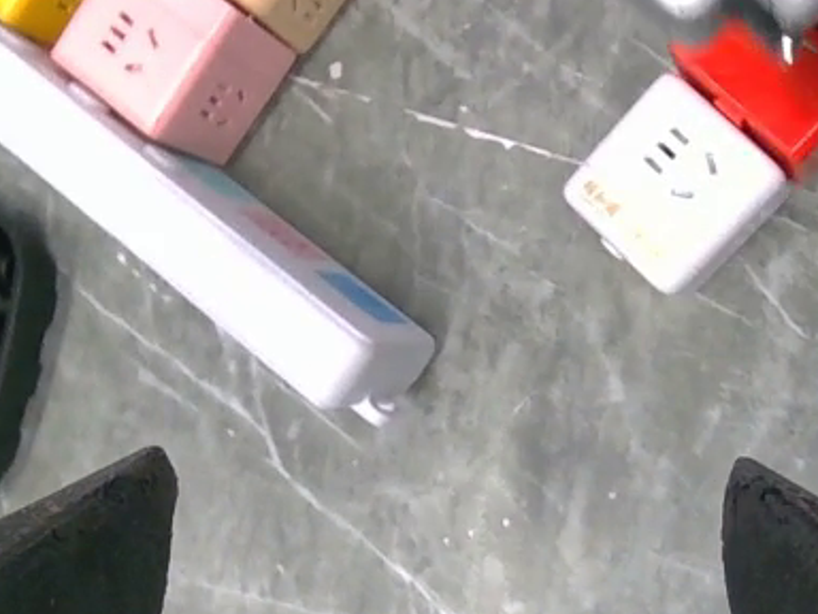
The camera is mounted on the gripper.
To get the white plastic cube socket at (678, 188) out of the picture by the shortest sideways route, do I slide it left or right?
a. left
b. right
b
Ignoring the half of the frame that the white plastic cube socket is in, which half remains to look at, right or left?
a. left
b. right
a
